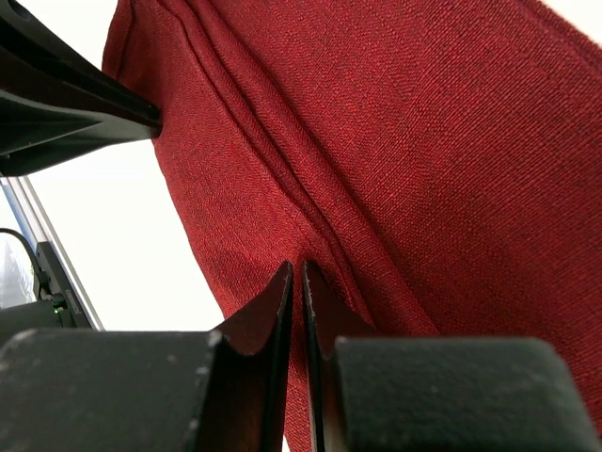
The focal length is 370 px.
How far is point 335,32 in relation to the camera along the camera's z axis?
0.132 meters

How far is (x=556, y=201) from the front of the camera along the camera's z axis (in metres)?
0.094

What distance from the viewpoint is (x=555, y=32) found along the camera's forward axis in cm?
9.2

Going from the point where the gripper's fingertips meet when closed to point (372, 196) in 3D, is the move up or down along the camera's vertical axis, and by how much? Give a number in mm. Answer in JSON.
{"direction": "up", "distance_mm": 28}

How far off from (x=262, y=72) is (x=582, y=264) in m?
0.129

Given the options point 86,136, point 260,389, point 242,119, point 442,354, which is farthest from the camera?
point 86,136

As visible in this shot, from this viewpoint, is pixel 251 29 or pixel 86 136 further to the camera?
pixel 86 136

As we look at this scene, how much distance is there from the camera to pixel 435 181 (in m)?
0.112

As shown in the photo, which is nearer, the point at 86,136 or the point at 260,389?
the point at 260,389

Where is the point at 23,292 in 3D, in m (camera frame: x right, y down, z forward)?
(-0.386, 0.092, 0.503)

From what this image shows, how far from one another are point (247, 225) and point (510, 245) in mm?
99

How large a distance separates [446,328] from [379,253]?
31mm

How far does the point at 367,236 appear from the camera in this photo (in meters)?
0.124

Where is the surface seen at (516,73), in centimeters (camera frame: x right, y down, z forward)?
(5.7, -4.0, 9.7)

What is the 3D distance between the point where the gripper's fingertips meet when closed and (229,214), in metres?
0.040

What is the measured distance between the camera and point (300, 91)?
0.143 metres

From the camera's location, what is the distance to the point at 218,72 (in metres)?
0.158

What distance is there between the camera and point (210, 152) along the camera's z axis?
0.169 m

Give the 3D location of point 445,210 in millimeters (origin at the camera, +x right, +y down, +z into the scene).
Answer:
(43, -5, 112)

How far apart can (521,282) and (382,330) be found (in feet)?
0.149

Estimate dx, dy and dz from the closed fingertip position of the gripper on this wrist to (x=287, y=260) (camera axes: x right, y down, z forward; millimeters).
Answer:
(-3, -4, -4)

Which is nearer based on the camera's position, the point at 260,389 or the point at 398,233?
the point at 260,389

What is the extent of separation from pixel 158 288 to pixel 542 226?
8.85 inches

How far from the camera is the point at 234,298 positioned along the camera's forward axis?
0.542ft

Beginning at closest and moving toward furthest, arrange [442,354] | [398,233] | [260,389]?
1. [442,354]
2. [260,389]
3. [398,233]

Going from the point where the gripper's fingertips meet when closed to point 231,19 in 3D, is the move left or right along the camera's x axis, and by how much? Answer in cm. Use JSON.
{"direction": "left", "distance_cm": 2.9}

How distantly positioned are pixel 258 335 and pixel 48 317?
354mm
